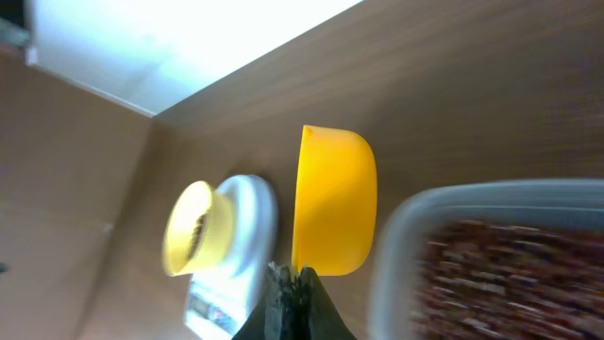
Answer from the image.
<question>Identify the one closer to the camera: the surface at (108, 121) or the surface at (514, 234).</question>
<answer>The surface at (514, 234)</answer>
<question>Farther one, the surface at (557, 305) or the surface at (201, 40)?</question>
<answer>The surface at (201, 40)</answer>
<question>Give me the depth of the surface at (381, 265).</question>
<answer>18.4 cm</answer>
<question>I need the actual distance from the surface at (238, 305) to the surface at (514, 234), not the on-screen one.</question>
<answer>29.6 cm</answer>
<question>Which is further off, the surface at (185, 171) or the surface at (238, 305)?</question>
<answer>The surface at (185, 171)</answer>
<question>how far away is the surface at (381, 265) from the surface at (185, 171)</question>
<answer>60.8 cm</answer>
<question>What is the direct line distance between the surface at (108, 121) and the surface at (201, 40)?</question>
<answer>63.5 cm</answer>
